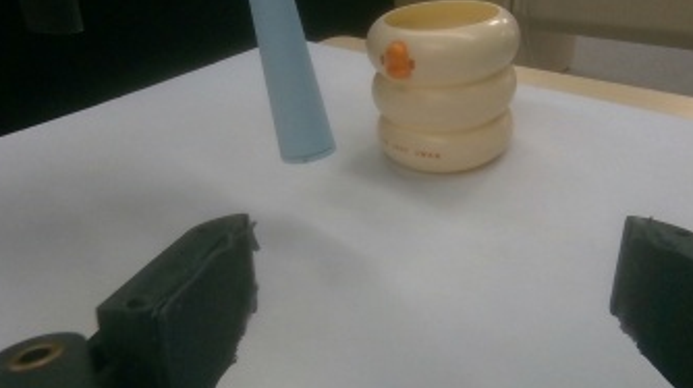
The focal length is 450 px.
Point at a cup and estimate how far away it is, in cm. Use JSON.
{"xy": [447, 84], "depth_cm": 28.2}
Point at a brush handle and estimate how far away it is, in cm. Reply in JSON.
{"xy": [287, 61], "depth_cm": 22.8}
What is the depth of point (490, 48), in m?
0.28
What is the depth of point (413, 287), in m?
0.24
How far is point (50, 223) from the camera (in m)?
0.32
